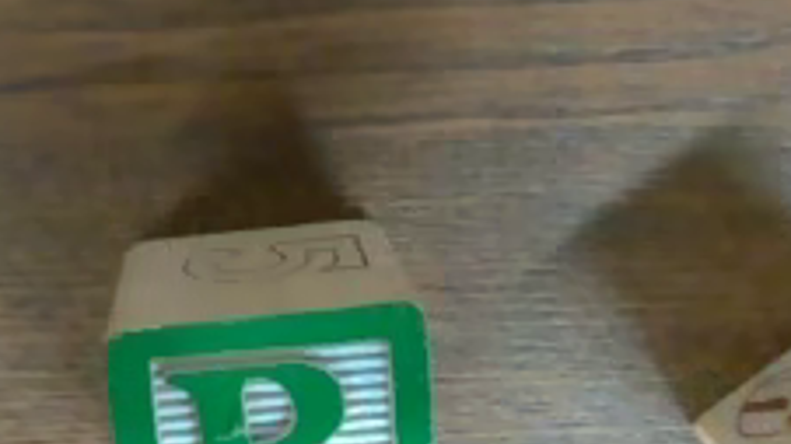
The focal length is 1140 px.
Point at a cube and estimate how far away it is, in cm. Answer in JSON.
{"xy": [267, 330], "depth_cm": 10.5}
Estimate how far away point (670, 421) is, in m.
0.15
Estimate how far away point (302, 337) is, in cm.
10.6
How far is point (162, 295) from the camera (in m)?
0.11
